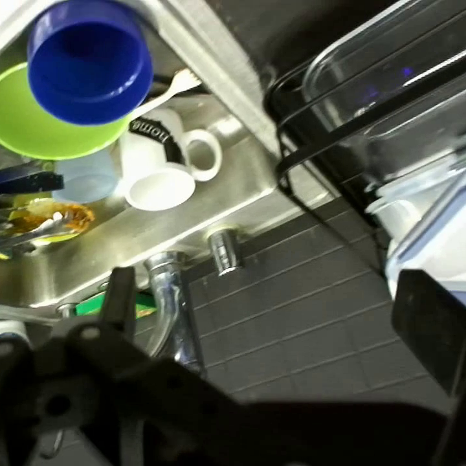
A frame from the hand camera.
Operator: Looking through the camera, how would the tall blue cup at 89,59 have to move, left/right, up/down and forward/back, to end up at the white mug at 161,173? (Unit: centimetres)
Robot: right by 5.1 centimetres, down by 6.8 centimetres, forward by 19.1 centimetres
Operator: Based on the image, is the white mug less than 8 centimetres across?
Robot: no
